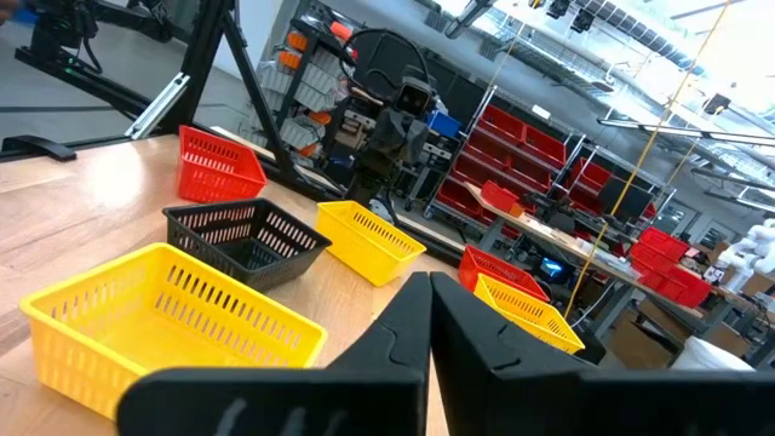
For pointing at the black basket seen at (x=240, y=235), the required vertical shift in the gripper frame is down.
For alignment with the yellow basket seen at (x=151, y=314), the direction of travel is left.
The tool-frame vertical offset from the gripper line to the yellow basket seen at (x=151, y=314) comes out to 118 millimeters down.
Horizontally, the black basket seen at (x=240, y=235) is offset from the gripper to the left.
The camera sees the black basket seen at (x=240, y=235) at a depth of 467 millimeters.
